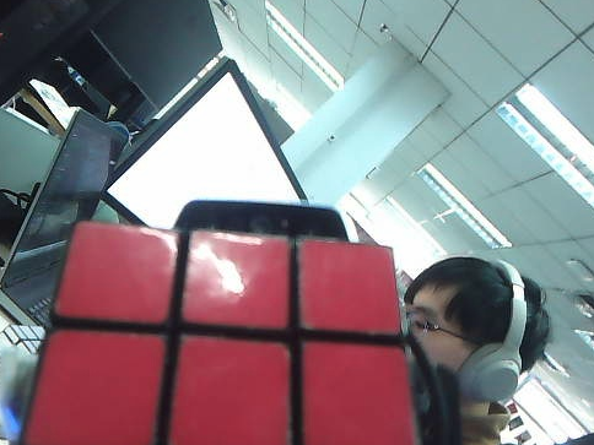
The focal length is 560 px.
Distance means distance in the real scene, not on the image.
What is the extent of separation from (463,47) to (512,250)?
7.492 ft

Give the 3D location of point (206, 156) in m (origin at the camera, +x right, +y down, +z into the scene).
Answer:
(-0.194, -0.142, 1.194)

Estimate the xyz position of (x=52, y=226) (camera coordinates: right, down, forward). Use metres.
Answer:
(-0.350, 0.005, 0.786)

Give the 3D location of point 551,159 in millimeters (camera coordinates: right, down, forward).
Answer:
(1655, -405, 3721)

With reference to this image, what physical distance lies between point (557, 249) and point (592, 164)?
1.24m

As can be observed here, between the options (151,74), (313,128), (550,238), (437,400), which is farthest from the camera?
(550,238)

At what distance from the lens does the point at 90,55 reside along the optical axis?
1.06m

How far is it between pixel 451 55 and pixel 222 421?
393.3 cm

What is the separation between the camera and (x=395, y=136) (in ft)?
13.10

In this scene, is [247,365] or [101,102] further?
[101,102]

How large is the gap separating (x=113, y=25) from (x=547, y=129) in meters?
3.12

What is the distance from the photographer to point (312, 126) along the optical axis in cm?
396.0

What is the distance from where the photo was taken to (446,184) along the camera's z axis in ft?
16.93

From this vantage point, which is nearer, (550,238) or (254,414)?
(254,414)

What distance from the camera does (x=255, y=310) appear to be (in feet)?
0.29

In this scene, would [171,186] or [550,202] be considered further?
[550,202]

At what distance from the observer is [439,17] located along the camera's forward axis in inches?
138.71

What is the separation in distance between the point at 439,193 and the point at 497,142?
1.37m

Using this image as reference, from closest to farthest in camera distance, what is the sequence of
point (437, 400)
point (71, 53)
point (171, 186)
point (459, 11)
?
point (437, 400) < point (71, 53) < point (171, 186) < point (459, 11)

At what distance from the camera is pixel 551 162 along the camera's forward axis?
3.73 metres

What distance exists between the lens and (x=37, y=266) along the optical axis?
0.78 m

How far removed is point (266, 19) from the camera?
5.53 meters

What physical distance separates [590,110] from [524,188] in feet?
3.76
